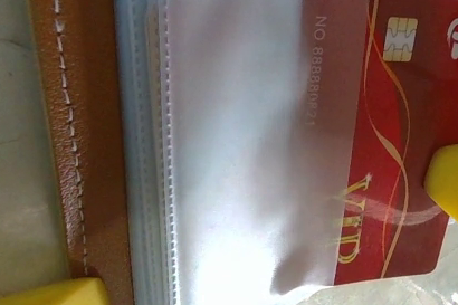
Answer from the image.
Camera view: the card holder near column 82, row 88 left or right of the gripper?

left

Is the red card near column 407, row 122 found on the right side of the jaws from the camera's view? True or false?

true

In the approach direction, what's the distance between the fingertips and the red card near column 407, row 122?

4.2 cm

